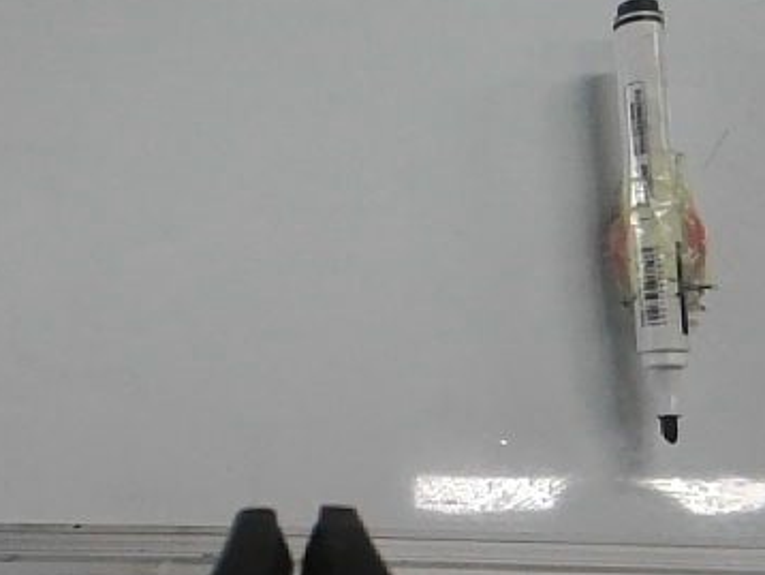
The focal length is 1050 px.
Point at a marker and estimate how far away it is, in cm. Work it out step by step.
Position in the image: (659, 242)
Endpoints: (616, 13), (681, 368)
Apparent size = sqrt((681 - 616)^2 + (368 - 13)^2) = 361 px
Physical size: about 11.2 cm
Distance from the camera = focal length * physical size / apparent size = 1050 * 11.2 / 361 = 32.6 cm
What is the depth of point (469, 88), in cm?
35.7
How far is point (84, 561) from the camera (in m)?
0.317
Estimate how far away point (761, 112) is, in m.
0.348
